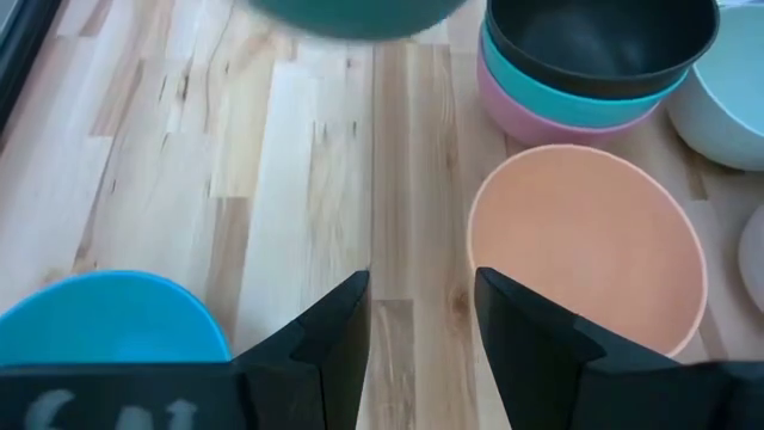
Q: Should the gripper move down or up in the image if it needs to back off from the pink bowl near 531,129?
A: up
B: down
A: B: down
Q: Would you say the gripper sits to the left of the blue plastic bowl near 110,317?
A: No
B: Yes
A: A: No
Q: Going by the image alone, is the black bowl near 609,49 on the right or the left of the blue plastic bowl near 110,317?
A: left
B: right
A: B: right
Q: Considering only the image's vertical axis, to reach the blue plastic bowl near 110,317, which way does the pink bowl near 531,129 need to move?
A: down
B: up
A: A: down
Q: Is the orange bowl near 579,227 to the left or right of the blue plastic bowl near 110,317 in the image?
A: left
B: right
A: B: right
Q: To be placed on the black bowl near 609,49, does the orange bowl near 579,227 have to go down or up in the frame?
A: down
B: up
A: B: up
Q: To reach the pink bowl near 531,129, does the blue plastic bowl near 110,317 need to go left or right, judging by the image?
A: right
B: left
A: A: right
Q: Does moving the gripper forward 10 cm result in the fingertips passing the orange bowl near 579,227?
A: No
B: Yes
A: A: No
